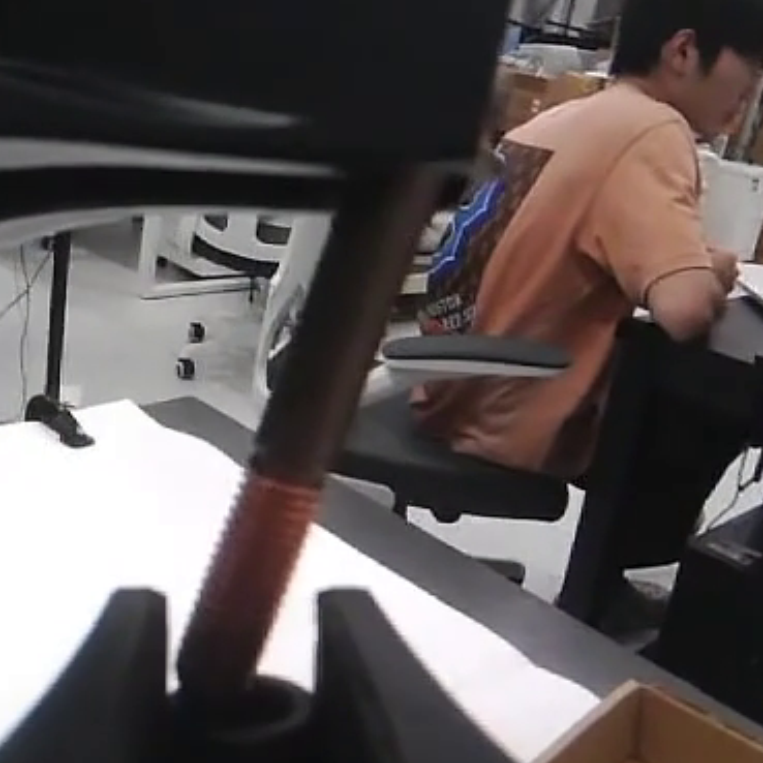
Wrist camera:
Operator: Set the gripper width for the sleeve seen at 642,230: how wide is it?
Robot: About 19.9 centimeters.
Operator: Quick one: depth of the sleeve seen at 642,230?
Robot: About 137.0 centimeters.
